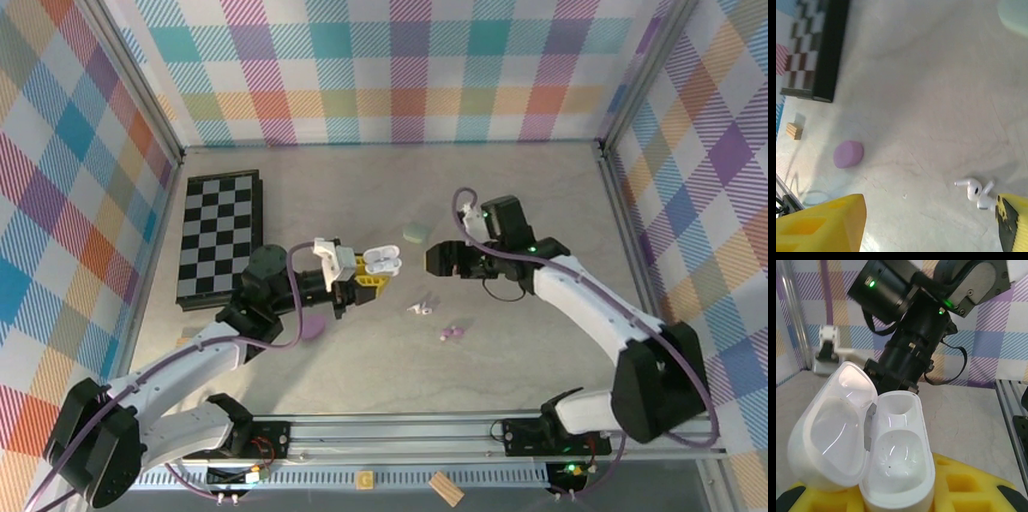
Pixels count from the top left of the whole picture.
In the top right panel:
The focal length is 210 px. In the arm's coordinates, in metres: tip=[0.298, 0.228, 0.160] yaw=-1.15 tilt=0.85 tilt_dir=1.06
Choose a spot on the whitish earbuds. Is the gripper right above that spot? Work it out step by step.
Whitish earbuds: pixel (979, 191)
Spot straight below the gripper: (1010, 182)
Offset right in the picture ≈ -0.032 m
Offset up in the picture ≈ -0.010 m
Picture right, in the arm's axes = (cos(yaw), sin(yaw)) = (cos(-1.15), sin(-1.15)) = (0.408, -0.913)
Picture up, in the arm's axes = (-sin(yaw), cos(yaw)) = (0.913, 0.408)
Move = offset right × picture right + offset up × picture up = -0.032 × (0.408, -0.913) + (-0.010) × (0.913, 0.408) = (-0.022, 0.025) m
New position = tip + move = (0.298, 0.228) + (-0.022, 0.025) = (0.276, 0.253) m
Length of the move = √((-0.022)² + 0.025²) = 0.033 m
Lined up (within 0.02 m)? 0.033 ≥ 0.02, so no
